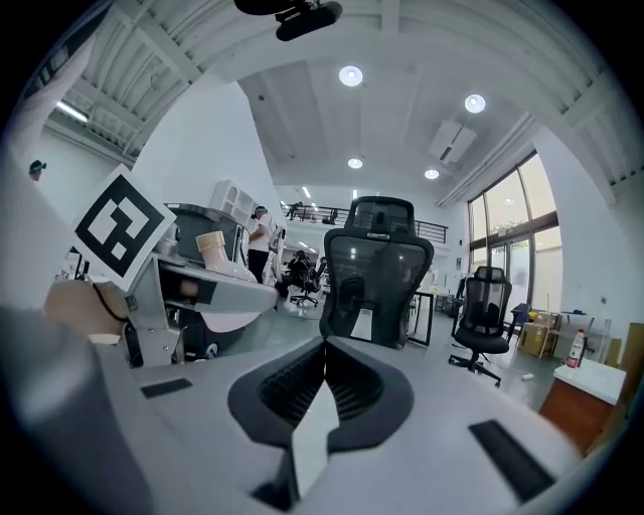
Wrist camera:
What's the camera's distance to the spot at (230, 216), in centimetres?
96.9 cm

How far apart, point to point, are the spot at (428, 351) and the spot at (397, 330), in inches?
59.7 in

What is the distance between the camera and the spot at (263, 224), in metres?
1.960 m

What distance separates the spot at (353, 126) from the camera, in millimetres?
3760 mm

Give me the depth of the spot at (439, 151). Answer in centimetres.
346.3 cm

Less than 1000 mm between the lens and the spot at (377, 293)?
yes

